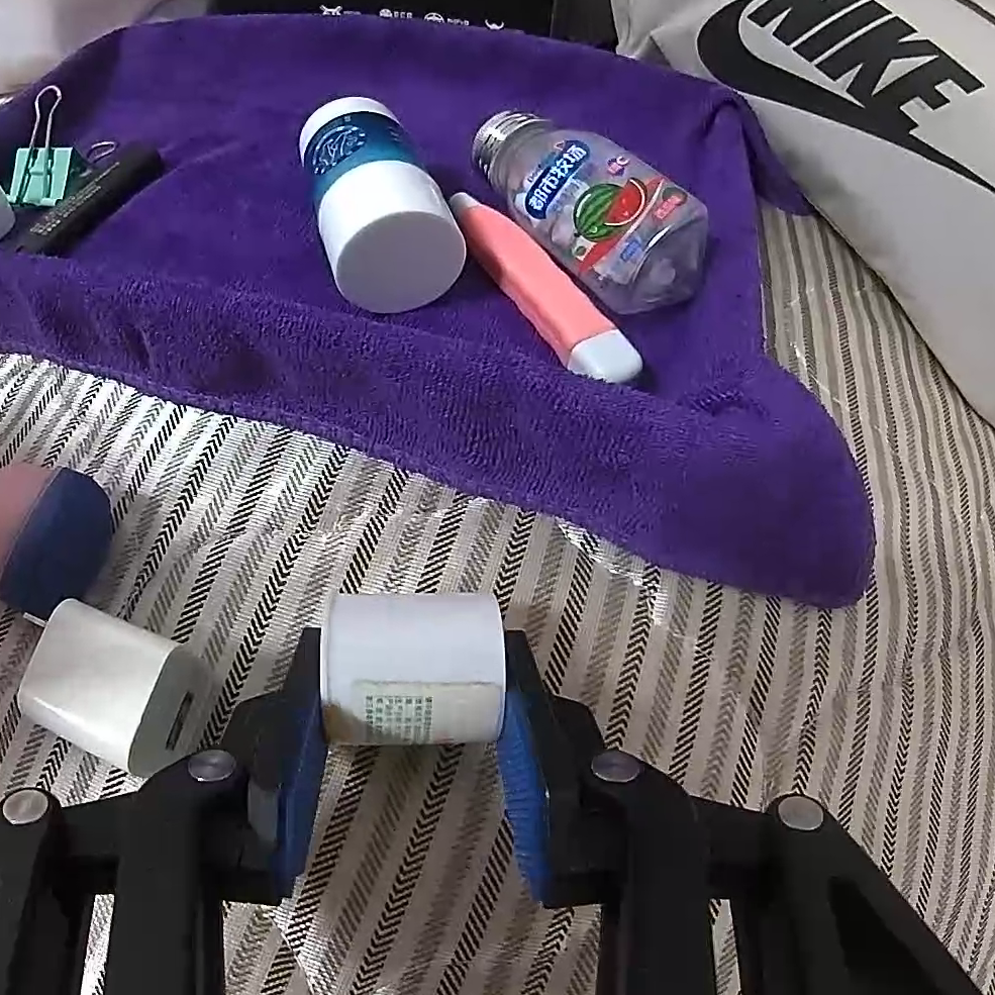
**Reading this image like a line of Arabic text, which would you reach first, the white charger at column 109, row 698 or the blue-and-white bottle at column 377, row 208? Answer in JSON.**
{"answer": "the blue-and-white bottle"}

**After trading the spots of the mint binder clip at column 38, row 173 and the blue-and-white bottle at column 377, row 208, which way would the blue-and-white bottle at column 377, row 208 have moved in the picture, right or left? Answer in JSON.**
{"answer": "left"}

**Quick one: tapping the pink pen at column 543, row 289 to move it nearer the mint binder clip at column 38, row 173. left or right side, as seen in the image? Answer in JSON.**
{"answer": "right"}

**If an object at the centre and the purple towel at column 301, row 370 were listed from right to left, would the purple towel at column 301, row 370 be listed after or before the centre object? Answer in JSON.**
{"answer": "after"}

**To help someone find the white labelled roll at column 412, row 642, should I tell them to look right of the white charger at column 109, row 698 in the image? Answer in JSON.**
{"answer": "yes"}

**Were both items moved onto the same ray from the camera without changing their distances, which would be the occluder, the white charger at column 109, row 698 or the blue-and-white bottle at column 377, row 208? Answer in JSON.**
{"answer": "the white charger"}

